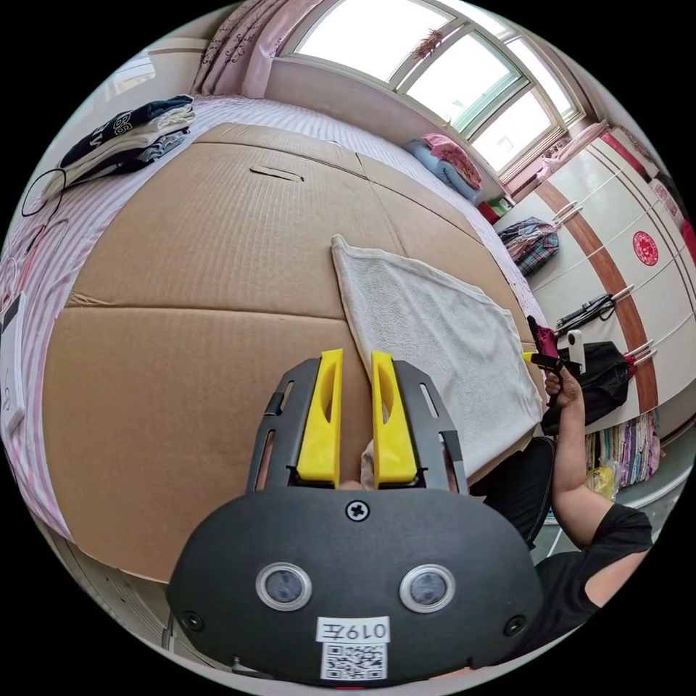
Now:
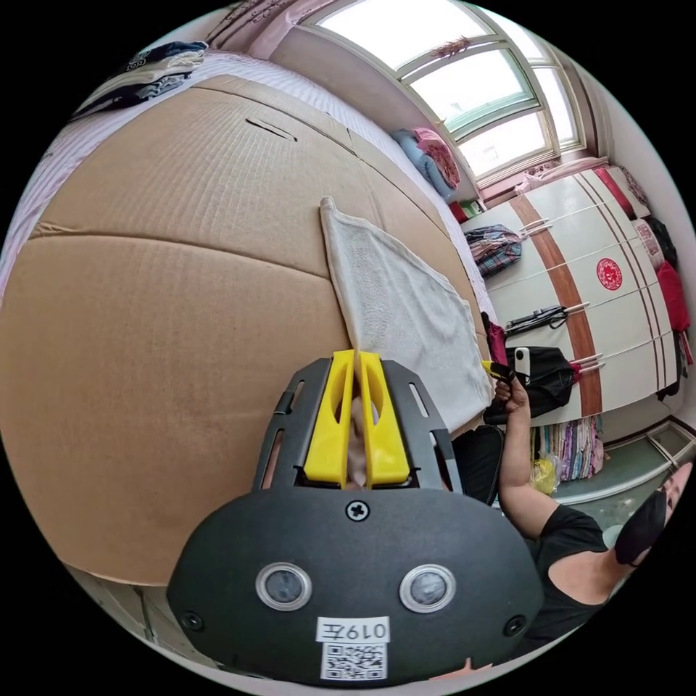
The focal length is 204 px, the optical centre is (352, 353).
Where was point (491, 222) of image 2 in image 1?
[522, 216]
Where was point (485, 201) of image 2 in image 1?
[512, 196]
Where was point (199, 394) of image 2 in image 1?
[227, 438]
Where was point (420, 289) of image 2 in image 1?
[450, 309]
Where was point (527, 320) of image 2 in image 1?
[577, 315]
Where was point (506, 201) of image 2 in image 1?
[532, 191]
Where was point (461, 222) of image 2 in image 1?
[493, 222]
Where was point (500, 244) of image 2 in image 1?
[536, 238]
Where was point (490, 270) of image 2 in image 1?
[531, 267]
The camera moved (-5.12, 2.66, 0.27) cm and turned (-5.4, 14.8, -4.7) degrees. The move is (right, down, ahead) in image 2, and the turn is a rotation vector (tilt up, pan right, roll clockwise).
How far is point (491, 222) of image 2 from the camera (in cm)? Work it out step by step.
Same point in image 1: (522, 216)
Lens distortion: too large to triangulate
Depth by eye ≈ 252.8 cm
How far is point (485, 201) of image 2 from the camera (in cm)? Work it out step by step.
Same point in image 1: (512, 196)
Lens distortion: too large to triangulate
Depth by eye ≈ 265.3 cm
